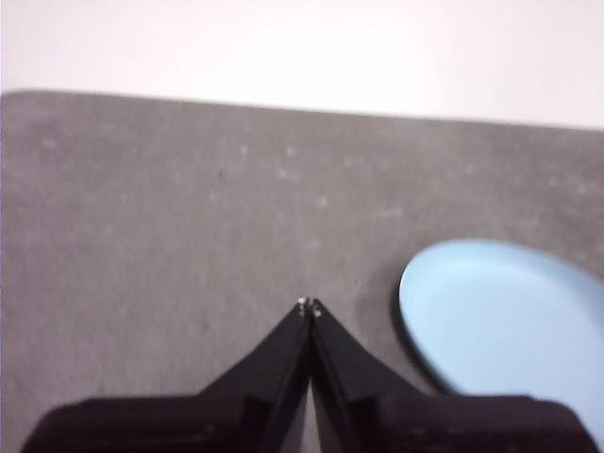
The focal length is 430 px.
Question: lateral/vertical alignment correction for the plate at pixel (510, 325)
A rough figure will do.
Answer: Right 160 millimetres / down 122 millimetres.

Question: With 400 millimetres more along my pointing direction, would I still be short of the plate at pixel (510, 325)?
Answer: No.

